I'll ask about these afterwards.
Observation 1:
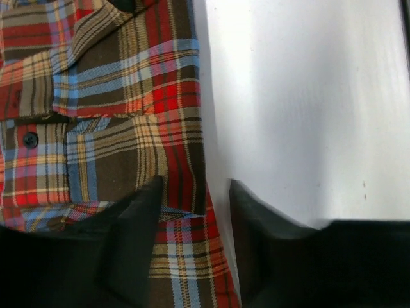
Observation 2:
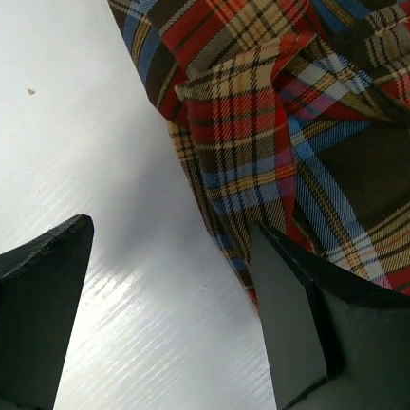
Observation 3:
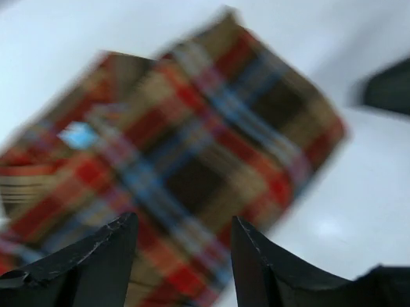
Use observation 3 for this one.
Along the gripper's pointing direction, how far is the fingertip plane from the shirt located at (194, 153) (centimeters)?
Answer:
11.4cm.
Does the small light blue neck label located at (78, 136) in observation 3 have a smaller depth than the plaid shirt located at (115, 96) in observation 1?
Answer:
Nope.
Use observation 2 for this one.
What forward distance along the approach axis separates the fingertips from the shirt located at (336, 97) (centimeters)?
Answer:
4.2cm.
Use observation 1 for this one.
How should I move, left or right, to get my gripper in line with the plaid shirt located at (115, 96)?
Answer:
Left.
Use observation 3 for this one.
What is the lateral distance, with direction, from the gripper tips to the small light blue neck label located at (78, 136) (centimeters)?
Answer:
10.0cm to the left.
